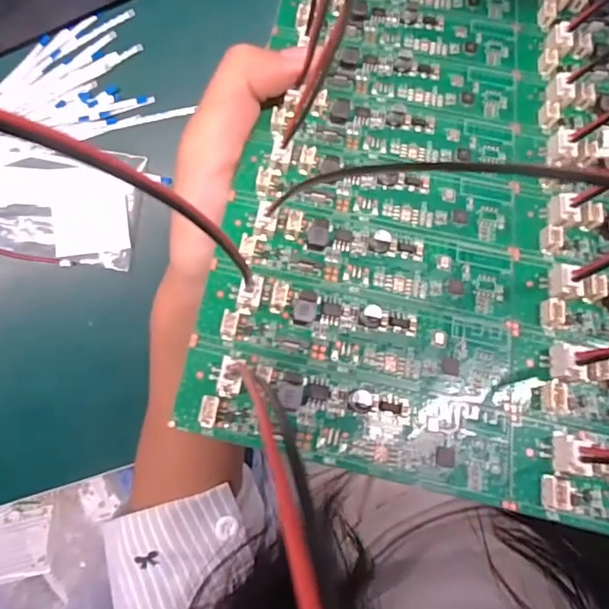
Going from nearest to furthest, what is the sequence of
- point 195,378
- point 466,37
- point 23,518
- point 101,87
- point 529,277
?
1. point 195,378
2. point 529,277
3. point 466,37
4. point 101,87
5. point 23,518

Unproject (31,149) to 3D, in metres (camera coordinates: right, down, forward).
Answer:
(-0.193, -0.110, 0.328)

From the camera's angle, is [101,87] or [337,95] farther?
[101,87]

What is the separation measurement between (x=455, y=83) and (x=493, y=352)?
9.0 cm

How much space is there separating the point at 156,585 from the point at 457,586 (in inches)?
6.87

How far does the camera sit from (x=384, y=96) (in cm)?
16.5

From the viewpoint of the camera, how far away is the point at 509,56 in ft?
0.576

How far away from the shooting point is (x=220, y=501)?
0.914 ft

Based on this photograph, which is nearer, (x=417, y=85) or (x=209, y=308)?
(x=209, y=308)

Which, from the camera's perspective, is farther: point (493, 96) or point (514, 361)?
point (493, 96)

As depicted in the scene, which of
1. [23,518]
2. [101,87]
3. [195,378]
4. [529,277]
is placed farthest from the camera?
[23,518]

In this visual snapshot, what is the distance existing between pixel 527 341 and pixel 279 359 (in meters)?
0.068

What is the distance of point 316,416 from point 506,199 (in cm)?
8.8

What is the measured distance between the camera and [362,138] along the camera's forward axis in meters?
0.161

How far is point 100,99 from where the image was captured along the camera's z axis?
0.322 metres

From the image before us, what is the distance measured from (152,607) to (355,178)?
0.242m

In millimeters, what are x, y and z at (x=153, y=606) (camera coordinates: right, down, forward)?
(-78, 148, 275)

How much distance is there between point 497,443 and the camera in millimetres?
141

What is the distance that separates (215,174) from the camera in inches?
5.84

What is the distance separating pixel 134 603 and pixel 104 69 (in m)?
0.318

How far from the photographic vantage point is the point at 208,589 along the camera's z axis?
250mm

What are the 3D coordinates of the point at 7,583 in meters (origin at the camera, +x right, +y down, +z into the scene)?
(-0.393, 0.357, 0.690)

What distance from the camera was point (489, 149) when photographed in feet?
0.540
